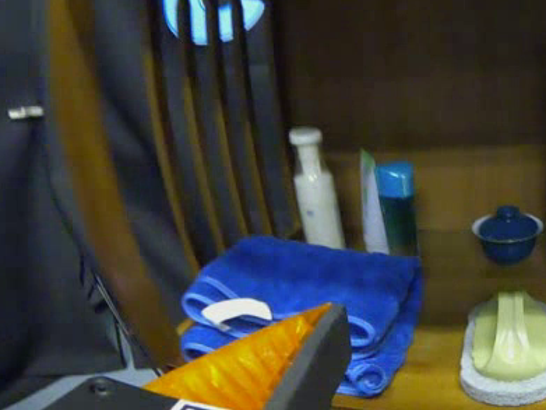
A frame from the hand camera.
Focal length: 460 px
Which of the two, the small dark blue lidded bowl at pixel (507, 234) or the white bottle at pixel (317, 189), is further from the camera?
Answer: That would be the white bottle.
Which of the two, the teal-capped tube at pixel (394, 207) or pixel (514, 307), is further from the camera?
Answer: That would be the teal-capped tube at pixel (394, 207).
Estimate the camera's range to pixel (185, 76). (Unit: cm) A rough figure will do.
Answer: 43 cm or so.
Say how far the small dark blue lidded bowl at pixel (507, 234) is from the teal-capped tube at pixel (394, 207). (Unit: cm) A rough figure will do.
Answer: About 12 cm.
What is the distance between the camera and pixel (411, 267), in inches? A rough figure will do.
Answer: Its depth is about 16 in.
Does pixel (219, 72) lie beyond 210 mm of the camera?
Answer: yes
